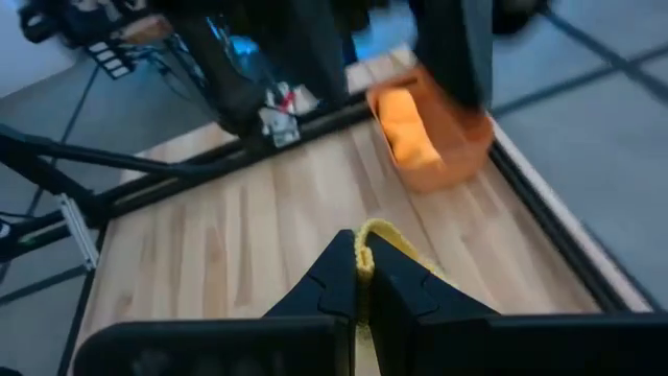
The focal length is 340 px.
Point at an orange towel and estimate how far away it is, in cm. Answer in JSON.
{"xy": [413, 150], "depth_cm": 48.5}
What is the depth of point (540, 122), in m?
1.53
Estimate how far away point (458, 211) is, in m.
0.48
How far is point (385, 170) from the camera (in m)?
0.57
